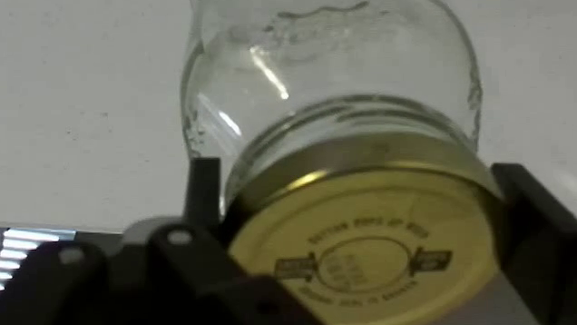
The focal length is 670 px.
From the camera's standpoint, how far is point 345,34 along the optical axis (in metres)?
0.17

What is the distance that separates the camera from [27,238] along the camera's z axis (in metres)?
0.90

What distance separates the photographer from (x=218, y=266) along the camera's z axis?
0.373 feet

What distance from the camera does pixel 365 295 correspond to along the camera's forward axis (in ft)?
0.53

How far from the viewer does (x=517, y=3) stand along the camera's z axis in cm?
31.3

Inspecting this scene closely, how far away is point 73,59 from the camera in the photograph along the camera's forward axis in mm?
308

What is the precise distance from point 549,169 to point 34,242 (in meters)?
0.72

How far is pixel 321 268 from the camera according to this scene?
0.502ft

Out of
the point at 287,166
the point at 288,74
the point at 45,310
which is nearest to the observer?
the point at 45,310

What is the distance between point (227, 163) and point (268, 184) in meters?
0.03

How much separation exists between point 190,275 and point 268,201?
33mm

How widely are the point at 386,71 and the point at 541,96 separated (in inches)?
8.44

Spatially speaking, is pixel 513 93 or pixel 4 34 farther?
pixel 513 93

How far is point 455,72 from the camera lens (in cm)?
17.0

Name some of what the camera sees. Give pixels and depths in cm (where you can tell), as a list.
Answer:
- lid (366, 272): 15.6 cm
- clear glass jar (331, 35)

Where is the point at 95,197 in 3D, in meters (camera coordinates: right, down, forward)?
(-0.105, 0.019, 0.358)

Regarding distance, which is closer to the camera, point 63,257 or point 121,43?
point 63,257

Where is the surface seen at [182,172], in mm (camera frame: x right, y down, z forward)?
(-57, 5, 353)
